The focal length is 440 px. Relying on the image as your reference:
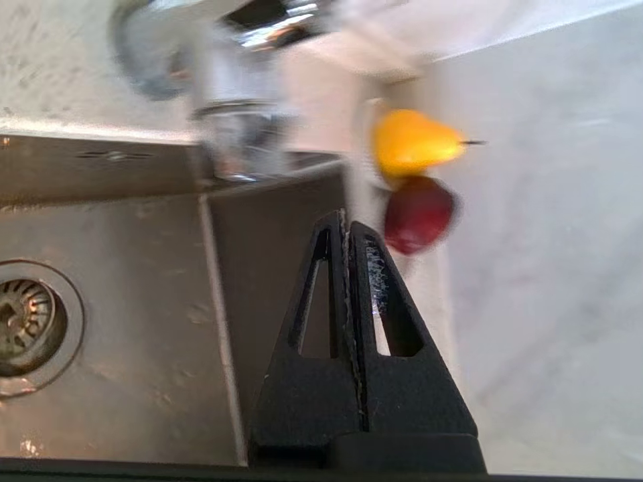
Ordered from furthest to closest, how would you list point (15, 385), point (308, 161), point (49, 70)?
point (308, 161) > point (15, 385) > point (49, 70)

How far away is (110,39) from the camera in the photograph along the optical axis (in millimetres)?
263

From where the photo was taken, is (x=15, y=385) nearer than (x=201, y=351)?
Yes

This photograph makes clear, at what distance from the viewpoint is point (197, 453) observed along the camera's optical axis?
1.714 ft

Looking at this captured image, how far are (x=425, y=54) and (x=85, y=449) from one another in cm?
55.1

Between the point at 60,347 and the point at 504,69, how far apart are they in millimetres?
554

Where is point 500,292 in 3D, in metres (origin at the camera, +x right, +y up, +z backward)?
(0.216, -0.062, -0.535)

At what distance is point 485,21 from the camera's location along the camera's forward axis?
43.6cm

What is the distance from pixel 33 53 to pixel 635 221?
54.0cm

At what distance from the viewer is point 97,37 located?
0.848 feet

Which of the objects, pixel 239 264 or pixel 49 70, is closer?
pixel 49 70

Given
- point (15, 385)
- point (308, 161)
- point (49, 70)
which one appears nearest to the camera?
point (49, 70)

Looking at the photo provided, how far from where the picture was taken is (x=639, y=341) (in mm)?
474

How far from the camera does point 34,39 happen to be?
0.227 metres

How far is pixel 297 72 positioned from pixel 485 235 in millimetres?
291

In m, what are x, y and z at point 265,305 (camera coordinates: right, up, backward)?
(-0.069, -0.081, -0.543)

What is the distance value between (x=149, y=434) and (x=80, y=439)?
0.263 feet

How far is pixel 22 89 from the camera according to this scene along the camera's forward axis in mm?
219

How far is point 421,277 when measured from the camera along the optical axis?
1.889 ft

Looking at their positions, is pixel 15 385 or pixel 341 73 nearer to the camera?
pixel 15 385

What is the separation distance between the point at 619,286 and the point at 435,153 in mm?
242

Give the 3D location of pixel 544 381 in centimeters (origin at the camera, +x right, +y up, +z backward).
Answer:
(26.2, -16.6, -52.3)

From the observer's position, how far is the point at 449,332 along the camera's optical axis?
569mm
